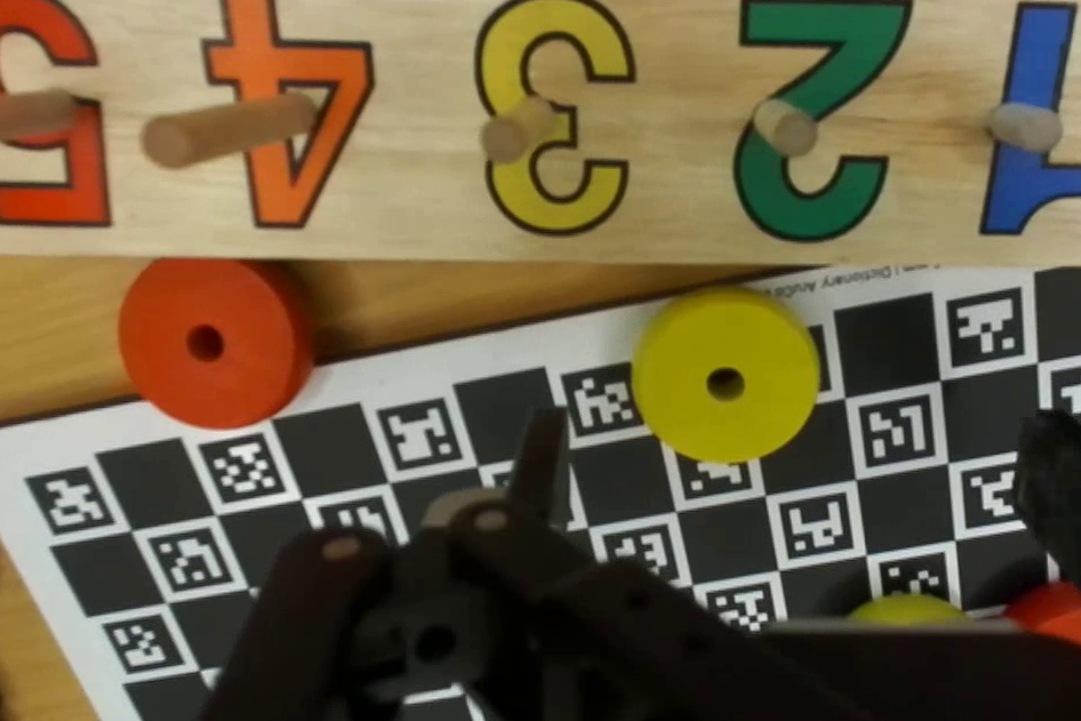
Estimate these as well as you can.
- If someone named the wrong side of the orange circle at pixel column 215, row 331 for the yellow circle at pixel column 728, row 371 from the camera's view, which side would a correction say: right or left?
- Right
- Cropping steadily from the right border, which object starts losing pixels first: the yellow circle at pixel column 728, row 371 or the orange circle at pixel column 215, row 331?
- The yellow circle
